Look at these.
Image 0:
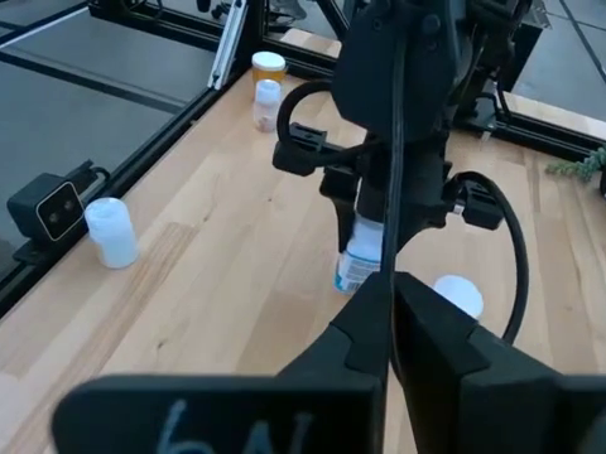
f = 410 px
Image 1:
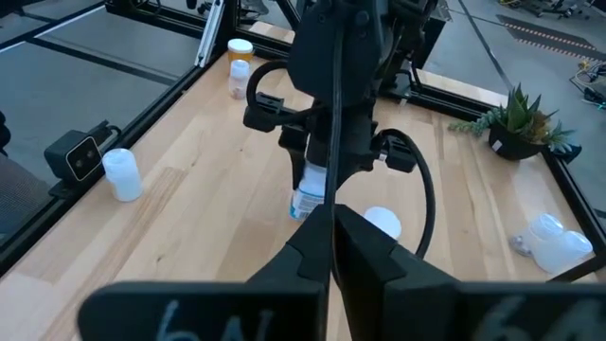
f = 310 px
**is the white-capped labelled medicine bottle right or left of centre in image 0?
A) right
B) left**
B)

